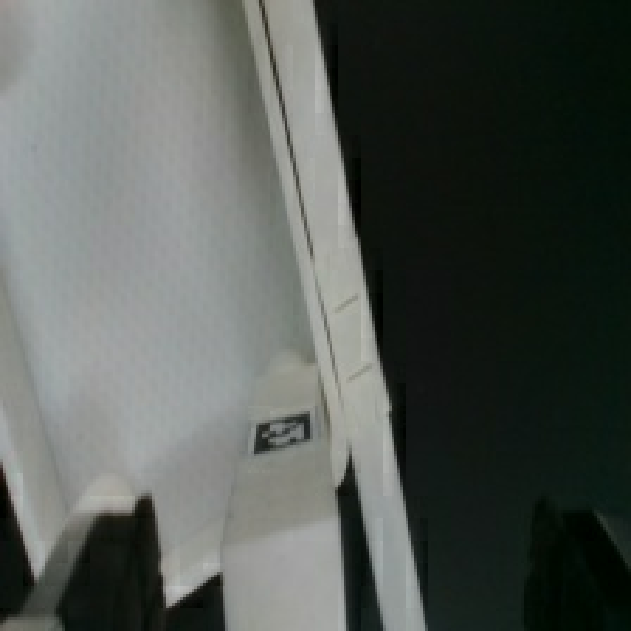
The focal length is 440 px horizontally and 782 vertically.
<question>Estimate the real-world distance between the point at [212, 367] and the point at [449, 314]. Give it in cm. Digits only.</question>
<answer>12.8</answer>
<question>If I'm looking through this camera, how far away is the point at [449, 314], in cm? Digits only.</question>
<answer>24.2</answer>
<question>Looking at this photo, what's the depth of the point at [212, 367], in cm? Digits only.</question>
<answer>23.5</answer>
